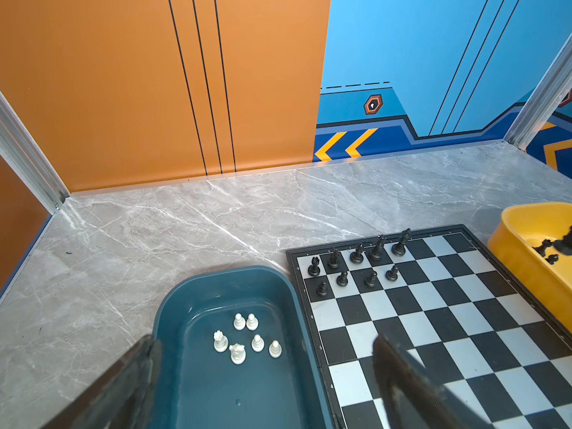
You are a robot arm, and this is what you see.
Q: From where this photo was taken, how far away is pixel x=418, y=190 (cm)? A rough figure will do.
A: Looking through the camera, pixel x=418, y=190 is about 54 centimeters away.
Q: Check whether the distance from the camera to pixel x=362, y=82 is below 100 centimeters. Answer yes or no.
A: yes
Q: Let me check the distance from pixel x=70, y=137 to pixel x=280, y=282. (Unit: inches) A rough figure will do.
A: A string stretched from pixel x=70, y=137 to pixel x=280, y=282 would measure 20 inches.
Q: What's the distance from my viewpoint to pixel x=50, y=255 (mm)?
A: Pixel x=50, y=255 appears at a camera distance of 386 millimeters.
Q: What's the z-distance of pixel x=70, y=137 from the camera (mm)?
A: The depth of pixel x=70, y=137 is 456 millimeters.
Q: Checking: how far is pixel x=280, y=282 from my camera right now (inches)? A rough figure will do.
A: The camera is separated from pixel x=280, y=282 by 12 inches.
